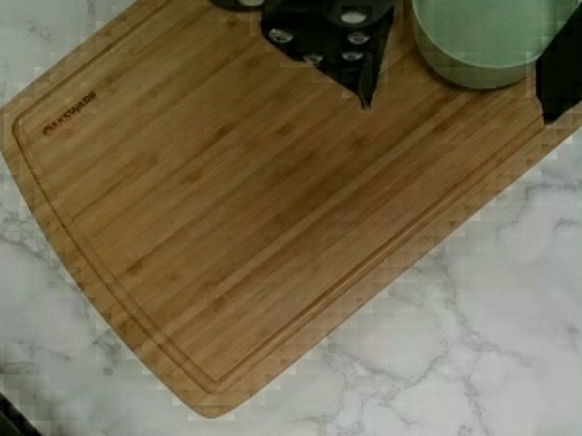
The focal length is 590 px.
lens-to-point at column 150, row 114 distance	462 millimeters
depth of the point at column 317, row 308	427 millimeters
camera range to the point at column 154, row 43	471 millimeters
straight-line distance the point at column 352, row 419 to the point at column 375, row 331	65 millimeters
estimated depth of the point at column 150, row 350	435 millimeters
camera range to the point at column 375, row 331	434 millimeters
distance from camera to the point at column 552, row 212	432 millimeters
